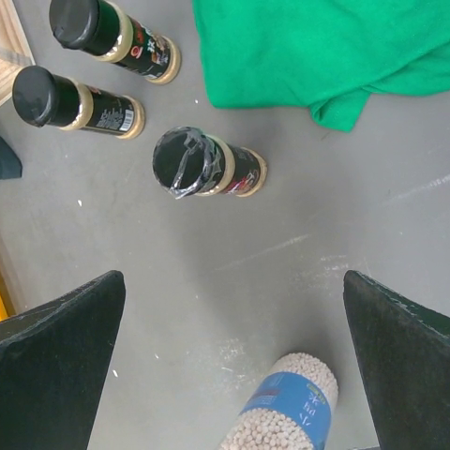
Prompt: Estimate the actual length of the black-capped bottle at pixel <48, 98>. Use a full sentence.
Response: The true length of the black-capped bottle at pixel <48, 98>, not its pixel size, is 0.108 m.

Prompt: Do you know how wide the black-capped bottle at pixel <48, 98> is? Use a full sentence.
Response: The true width of the black-capped bottle at pixel <48, 98> is 0.035 m.

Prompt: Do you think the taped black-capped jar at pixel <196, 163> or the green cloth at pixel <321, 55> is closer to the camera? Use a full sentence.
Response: Between the taped black-capped jar at pixel <196, 163> and the green cloth at pixel <321, 55>, the one that comes first in depth is the taped black-capped jar.

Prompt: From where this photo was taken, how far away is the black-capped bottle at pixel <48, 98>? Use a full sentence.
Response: The black-capped bottle at pixel <48, 98> appears at a camera distance of 0.250 m.

